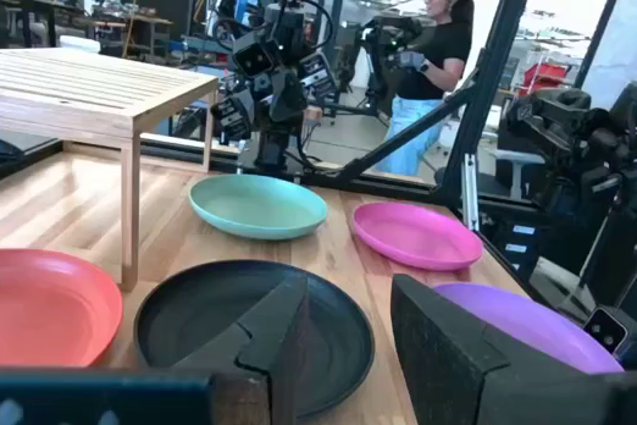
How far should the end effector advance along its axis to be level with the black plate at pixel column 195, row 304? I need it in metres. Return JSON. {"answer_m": 0.223}
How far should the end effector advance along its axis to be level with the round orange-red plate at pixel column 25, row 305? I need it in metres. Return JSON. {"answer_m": 0.185}
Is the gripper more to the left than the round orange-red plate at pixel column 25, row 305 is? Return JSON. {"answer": false}
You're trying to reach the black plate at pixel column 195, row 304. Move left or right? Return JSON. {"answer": "left"}
